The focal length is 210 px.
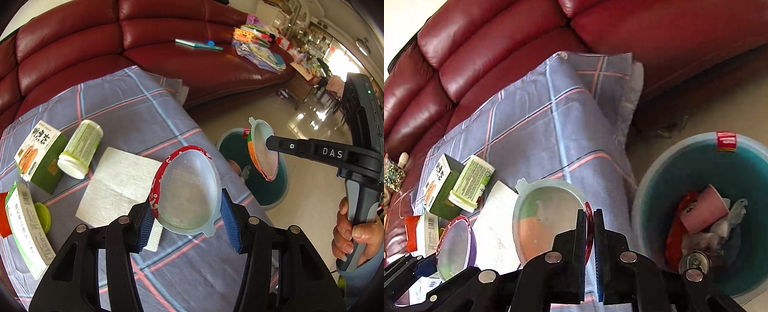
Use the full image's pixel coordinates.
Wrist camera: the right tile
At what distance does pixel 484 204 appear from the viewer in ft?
1.096

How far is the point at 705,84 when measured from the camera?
1.716ft

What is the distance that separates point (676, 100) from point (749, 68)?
0.329m

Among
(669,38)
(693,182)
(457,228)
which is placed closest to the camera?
(457,228)

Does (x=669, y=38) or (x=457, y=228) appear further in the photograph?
(x=669, y=38)

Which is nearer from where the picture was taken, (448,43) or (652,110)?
(652,110)

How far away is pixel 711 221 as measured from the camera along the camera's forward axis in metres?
0.313

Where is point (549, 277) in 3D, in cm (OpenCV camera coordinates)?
(-1.0, 4.5, 6.9)

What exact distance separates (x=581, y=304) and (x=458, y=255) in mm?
133

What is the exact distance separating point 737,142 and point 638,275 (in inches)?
10.67

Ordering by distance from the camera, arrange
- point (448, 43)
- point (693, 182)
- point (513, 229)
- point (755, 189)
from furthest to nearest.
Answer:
1. point (448, 43)
2. point (693, 182)
3. point (755, 189)
4. point (513, 229)

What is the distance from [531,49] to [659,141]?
0.634 m

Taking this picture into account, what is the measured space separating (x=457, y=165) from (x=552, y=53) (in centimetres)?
51.0

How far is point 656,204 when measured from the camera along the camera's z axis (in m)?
0.317

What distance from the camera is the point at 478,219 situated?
0.322 metres

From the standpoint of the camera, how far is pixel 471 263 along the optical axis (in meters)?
0.141

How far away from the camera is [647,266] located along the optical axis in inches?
2.72

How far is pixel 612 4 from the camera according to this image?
69.3 centimetres

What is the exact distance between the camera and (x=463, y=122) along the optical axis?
619mm

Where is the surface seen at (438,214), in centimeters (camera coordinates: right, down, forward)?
(-26.3, 10.7, 32.8)

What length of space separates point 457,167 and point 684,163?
40.9cm

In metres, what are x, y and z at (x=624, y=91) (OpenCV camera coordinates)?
(0.110, -0.151, 0.468)

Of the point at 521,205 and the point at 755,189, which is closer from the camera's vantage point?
the point at 521,205
